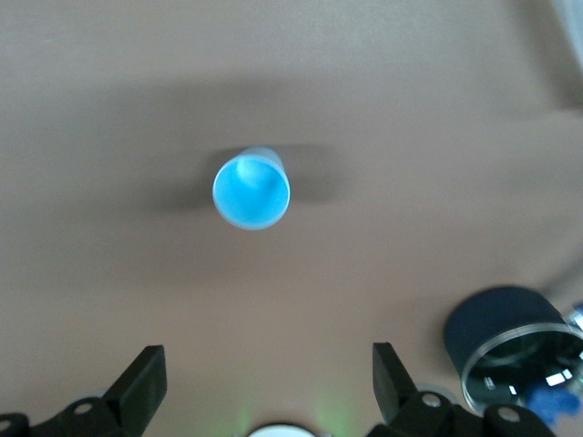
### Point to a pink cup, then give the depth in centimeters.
I don't see a pink cup.

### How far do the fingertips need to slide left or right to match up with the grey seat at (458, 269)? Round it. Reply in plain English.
I can't find the grey seat in this picture.

